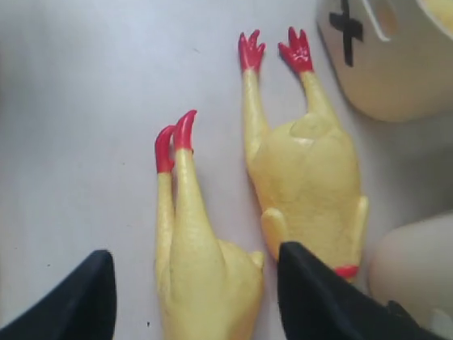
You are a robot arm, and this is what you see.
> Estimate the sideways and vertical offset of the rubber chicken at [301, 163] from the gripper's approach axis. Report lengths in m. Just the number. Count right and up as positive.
0.079, -0.024
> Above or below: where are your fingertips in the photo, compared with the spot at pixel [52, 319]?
Above
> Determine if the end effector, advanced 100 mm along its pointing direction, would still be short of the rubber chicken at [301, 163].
Yep
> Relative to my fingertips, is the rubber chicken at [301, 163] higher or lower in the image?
Higher
